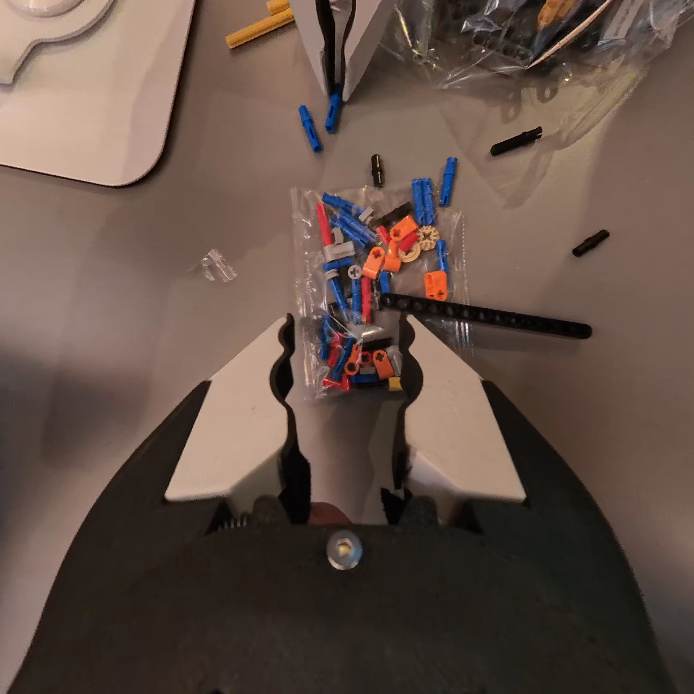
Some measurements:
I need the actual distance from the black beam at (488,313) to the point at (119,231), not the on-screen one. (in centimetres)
Around 20.9 centimetres.
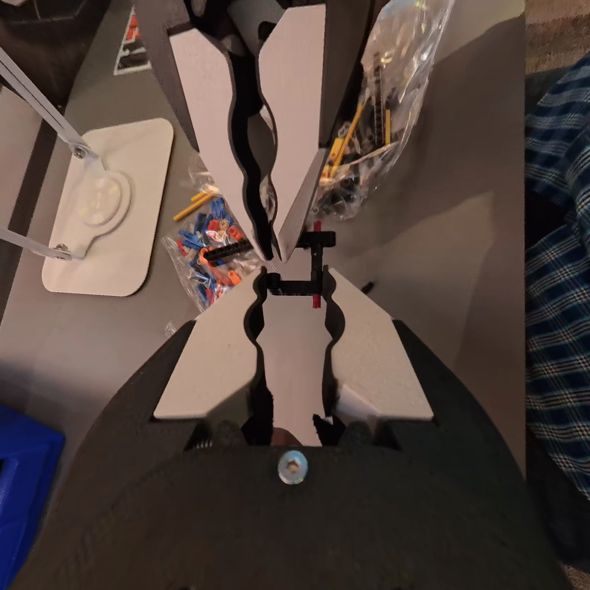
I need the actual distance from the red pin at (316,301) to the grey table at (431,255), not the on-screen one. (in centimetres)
Around 12.0 centimetres.
